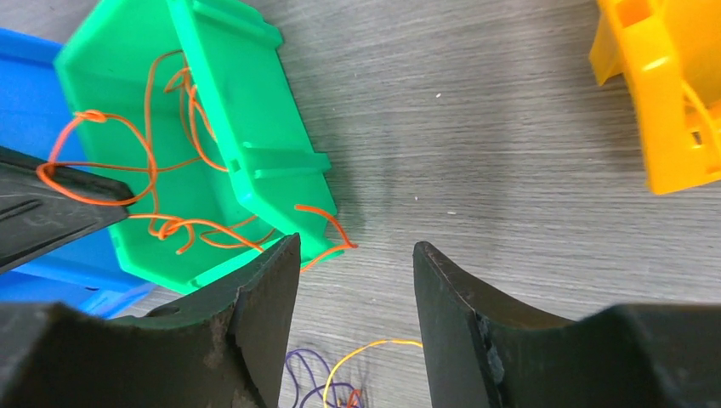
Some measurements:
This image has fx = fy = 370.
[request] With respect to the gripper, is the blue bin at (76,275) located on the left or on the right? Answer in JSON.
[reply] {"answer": "left"}
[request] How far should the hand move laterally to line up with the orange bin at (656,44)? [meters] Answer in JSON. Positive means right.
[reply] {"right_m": 0.079}
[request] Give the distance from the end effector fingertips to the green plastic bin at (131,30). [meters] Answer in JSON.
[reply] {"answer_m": 0.192}
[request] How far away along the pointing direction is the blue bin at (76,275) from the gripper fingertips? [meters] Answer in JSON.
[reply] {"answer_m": 0.032}
